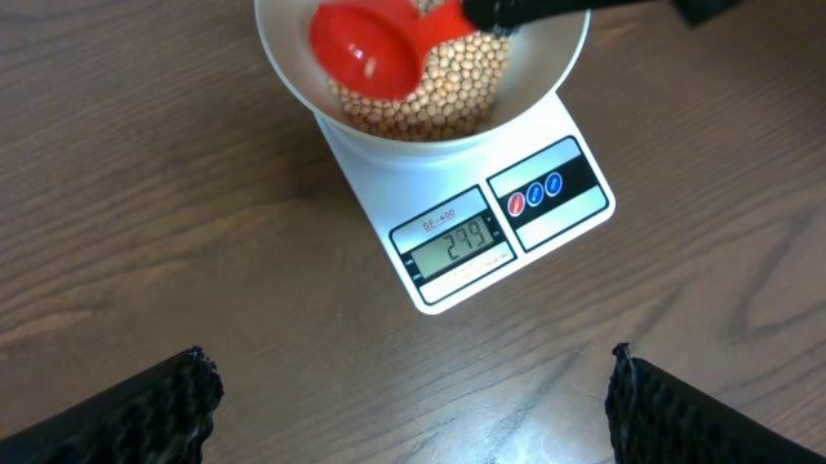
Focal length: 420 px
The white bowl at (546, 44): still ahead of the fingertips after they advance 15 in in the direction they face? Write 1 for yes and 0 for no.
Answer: 0
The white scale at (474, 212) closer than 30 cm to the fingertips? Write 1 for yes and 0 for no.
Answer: 1
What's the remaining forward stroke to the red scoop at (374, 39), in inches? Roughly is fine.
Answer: roughly 7 in
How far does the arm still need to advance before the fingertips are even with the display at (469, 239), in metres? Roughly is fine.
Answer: roughly 0.17 m
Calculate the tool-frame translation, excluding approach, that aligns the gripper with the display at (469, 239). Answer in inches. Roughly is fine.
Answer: right 1 in, down 2 in
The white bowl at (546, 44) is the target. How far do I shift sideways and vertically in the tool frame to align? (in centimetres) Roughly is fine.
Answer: right 7 cm, up 6 cm
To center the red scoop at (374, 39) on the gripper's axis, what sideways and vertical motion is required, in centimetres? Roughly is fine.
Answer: left 2 cm, up 7 cm
